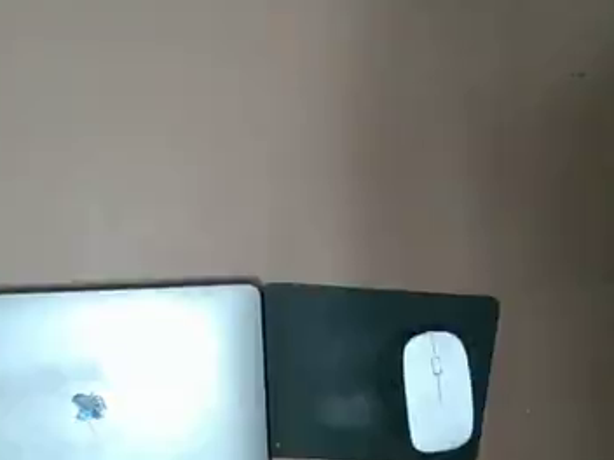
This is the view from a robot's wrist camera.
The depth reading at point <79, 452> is 585 millimeters.
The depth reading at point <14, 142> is 555 millimeters.
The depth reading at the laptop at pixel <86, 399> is 579 millimeters.
